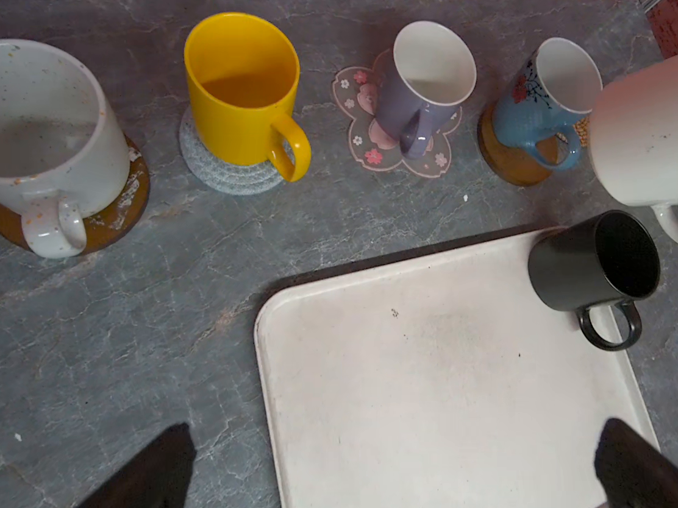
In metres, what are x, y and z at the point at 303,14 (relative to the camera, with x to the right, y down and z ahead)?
(-0.039, -0.253, 0.450)

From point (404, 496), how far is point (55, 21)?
0.50 meters

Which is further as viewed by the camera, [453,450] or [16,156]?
[453,450]

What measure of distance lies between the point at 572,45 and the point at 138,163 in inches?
16.82

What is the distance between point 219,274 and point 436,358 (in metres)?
0.21

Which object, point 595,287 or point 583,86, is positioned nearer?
point 595,287

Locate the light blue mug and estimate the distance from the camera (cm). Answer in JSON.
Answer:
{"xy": [542, 114], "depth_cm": 37.7}

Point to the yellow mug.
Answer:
[238,101]

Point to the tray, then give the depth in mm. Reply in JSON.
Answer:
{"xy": [385, 416], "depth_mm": 377}

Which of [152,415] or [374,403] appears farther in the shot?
[374,403]

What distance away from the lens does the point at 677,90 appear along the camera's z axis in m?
0.20

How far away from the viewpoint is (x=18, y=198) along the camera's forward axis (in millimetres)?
275

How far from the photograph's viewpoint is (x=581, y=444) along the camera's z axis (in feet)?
1.35

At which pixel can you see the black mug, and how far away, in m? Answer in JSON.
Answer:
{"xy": [583, 262], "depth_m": 0.363}

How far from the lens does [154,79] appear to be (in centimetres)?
39.8

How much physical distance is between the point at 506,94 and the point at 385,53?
149 mm

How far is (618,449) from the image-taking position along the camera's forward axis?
0.275ft

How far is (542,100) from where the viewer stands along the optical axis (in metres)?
0.37

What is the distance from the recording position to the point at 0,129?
32.2 centimetres

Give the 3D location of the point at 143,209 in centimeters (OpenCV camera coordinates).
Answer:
(-16.1, -3.7, 36.9)

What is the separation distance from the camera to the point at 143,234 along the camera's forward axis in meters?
0.37
